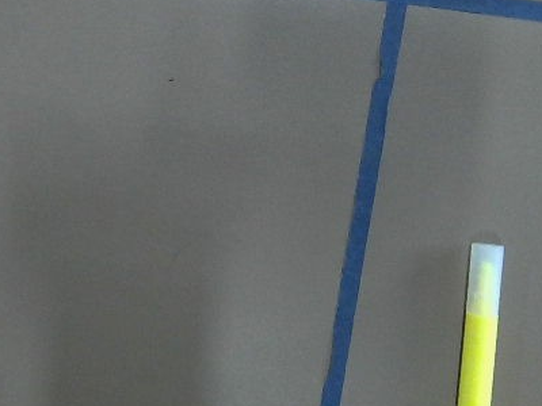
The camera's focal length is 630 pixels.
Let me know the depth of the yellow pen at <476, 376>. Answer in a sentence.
In this image, the depth of the yellow pen at <476, 376> is roughly 32.9 centimetres.
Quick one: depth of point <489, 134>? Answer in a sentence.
The distance between the lens and point <489, 134> is 33.0 centimetres.
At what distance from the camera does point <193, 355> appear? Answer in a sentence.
The image puts point <193, 355> at a depth of 33.3 centimetres.
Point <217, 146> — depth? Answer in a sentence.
From the lens, point <217, 146> is about 32.9 centimetres away.
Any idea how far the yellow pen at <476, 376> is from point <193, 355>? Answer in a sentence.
Point <193, 355> lies at a distance from the yellow pen at <476, 376> of about 14.7 centimetres.
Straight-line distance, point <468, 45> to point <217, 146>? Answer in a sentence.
Point <468, 45> and point <217, 146> are 13.8 centimetres apart.
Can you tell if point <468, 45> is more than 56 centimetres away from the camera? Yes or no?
no
